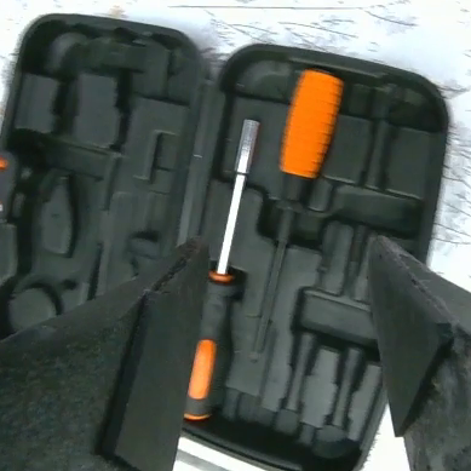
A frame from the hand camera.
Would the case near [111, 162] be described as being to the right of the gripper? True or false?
false
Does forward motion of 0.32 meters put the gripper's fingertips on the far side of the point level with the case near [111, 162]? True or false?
true
